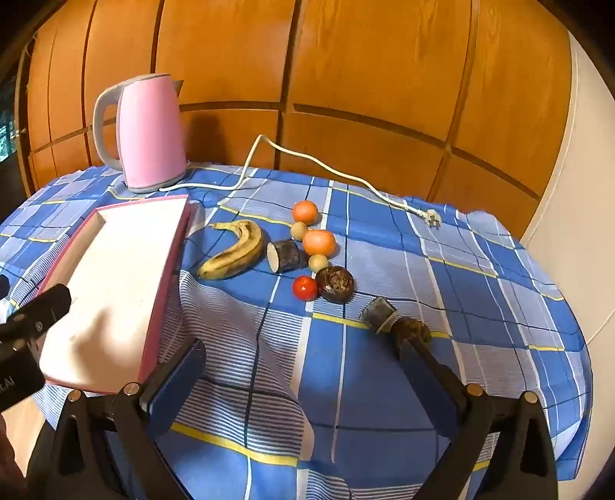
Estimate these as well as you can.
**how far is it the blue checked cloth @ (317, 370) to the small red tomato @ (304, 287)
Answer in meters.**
Around 0.084 m, point to point.

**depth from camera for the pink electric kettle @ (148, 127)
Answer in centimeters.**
30.8 cm from the camera.

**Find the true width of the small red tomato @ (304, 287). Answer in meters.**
Around 0.026 m, I'd say.

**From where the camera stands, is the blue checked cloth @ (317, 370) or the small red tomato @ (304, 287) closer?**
The blue checked cloth, it seems.

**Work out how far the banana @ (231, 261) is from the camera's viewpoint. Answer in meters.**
That's 0.245 m.

